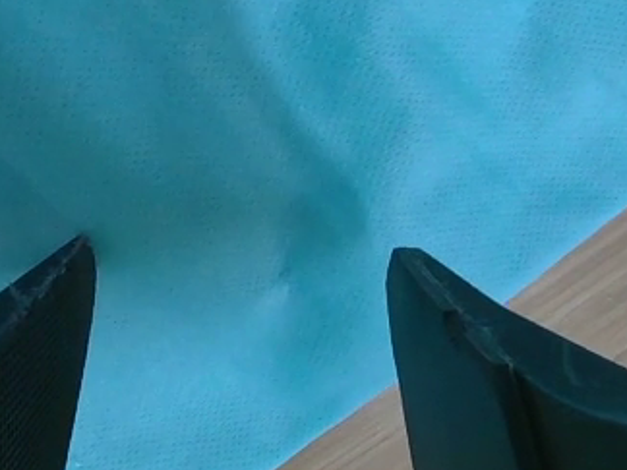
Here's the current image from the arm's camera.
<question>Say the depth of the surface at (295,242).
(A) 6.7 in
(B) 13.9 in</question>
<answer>A</answer>
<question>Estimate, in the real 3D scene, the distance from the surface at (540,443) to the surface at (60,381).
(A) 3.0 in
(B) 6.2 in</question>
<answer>A</answer>
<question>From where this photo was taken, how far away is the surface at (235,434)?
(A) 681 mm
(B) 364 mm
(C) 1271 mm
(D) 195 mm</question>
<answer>D</answer>
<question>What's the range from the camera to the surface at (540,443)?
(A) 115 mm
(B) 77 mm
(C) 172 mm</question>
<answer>B</answer>
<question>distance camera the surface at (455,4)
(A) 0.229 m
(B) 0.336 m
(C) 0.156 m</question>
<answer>C</answer>
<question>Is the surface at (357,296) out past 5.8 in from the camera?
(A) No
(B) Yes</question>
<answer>B</answer>
